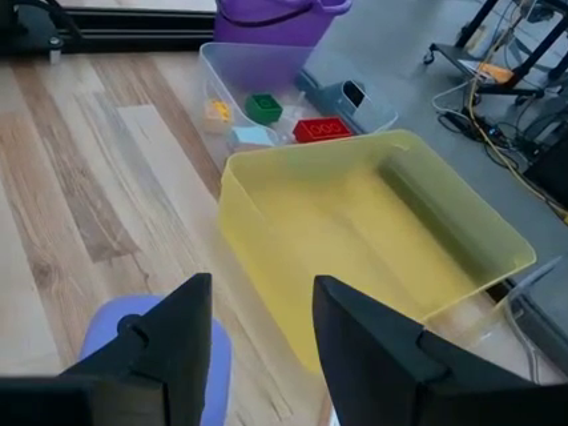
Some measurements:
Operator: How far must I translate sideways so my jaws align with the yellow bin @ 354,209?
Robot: right by 13.0 centimetres
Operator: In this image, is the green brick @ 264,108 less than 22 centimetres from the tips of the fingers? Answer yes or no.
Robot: no
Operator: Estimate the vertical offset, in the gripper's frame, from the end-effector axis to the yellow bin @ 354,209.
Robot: down by 10.3 centimetres
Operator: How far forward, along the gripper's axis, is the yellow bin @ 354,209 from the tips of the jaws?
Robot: 34.8 centimetres
